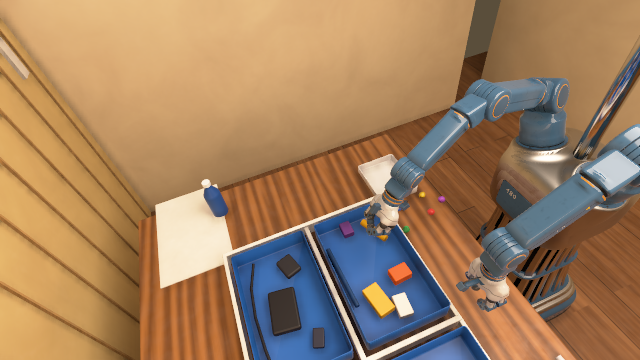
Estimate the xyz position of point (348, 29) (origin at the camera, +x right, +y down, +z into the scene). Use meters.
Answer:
(0.175, -0.926, 2.132)

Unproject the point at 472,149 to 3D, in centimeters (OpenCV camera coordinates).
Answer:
(113.7, -22.7, 258.2)

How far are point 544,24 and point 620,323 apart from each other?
1895 millimetres

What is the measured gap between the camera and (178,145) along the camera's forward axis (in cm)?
224.1

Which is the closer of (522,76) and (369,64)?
(369,64)

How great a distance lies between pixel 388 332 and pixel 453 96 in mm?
2340

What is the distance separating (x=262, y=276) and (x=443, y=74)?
2.180 metres

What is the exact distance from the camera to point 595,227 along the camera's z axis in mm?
1138

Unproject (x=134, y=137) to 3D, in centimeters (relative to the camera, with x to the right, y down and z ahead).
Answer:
(-112.2, -25.7, 209.5)

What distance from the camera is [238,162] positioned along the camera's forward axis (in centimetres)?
251.2

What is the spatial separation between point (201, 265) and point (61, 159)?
2.927 feet

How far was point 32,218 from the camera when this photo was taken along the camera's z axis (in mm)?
1250

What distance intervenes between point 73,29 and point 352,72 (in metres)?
1.557

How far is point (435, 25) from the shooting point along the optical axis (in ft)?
7.681

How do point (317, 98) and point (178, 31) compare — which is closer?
point (178, 31)

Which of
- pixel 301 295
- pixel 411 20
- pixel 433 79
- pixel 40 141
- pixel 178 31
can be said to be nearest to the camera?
pixel 301 295

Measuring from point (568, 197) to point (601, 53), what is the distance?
2.018 m

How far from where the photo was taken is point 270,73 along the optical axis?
84.20 inches

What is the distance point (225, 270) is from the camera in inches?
46.69

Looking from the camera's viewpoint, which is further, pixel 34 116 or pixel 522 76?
pixel 522 76

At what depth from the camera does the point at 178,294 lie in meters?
1.237

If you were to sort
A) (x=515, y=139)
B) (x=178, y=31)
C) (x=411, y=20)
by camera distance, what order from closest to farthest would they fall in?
1. (x=515, y=139)
2. (x=178, y=31)
3. (x=411, y=20)

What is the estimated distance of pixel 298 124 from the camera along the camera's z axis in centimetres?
247.9
